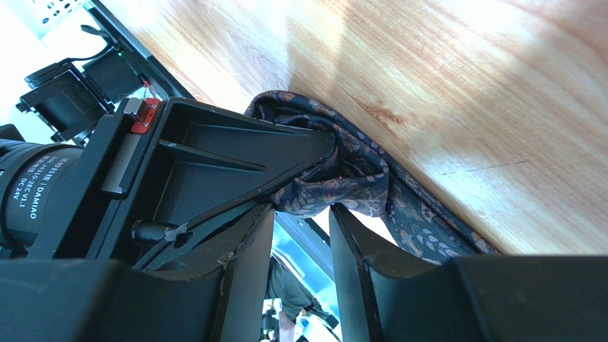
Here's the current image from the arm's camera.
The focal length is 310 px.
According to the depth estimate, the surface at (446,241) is 13 cm from the camera.
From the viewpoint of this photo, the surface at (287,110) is 16 cm away.
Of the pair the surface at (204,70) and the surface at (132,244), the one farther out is the surface at (204,70).
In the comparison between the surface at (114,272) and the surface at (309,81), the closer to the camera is the surface at (114,272).
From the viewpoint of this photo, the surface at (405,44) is 9 cm away.
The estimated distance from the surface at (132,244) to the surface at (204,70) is 17 cm.
